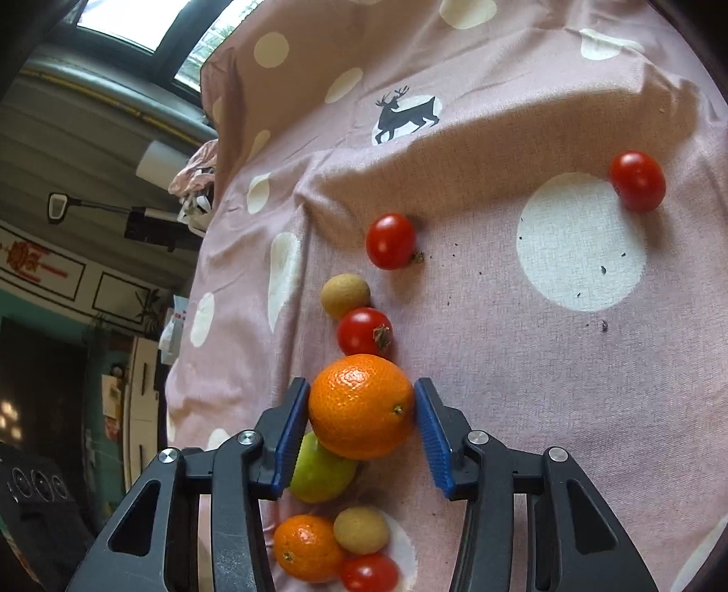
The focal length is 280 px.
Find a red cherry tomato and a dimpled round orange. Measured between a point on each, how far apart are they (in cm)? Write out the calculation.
Red cherry tomato: at (364, 332), depth ~ 13.0 cm
Dimpled round orange: at (362, 405), depth ~ 9.7 cm
Offset in the image plane ~ 2.4 cm
Depth offset = 13.0 - 9.7 = 3.3 cm
Straight-line distance = sqrt(offset in the image plane**2 + depth offset**2) = sqrt(2.4**2 + 3.3**2) = 4.1 cm
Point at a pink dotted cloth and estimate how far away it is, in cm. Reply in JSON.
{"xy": [523, 364], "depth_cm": 9.9}
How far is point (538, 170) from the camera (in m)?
0.11
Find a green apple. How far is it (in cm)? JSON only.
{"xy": [321, 476], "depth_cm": 11.1}
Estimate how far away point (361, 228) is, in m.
0.17
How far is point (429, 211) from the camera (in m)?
0.15
